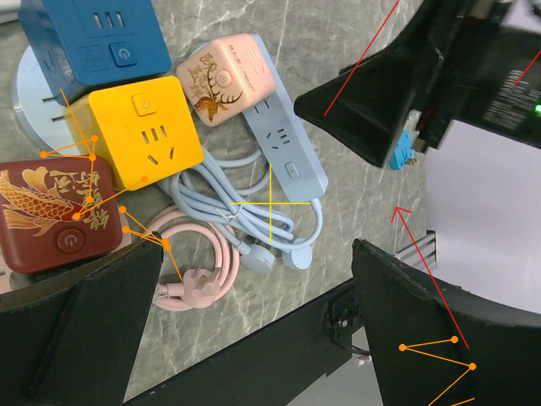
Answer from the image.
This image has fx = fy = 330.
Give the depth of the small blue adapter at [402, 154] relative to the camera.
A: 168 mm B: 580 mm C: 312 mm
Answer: B: 580 mm
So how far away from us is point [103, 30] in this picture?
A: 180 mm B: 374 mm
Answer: A: 180 mm
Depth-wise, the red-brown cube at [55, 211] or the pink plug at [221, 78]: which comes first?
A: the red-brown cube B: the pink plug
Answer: A: the red-brown cube
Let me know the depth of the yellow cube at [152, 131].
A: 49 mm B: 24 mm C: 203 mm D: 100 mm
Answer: C: 203 mm
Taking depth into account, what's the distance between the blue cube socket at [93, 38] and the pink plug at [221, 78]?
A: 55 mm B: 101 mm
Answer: B: 101 mm
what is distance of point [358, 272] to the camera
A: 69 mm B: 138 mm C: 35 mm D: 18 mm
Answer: B: 138 mm
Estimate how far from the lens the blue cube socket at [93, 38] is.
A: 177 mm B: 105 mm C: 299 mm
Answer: A: 177 mm
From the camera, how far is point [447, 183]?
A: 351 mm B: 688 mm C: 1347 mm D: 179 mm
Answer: B: 688 mm
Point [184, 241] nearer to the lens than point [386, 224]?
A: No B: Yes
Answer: B: Yes
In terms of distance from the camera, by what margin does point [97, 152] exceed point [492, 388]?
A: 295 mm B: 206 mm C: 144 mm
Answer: C: 144 mm
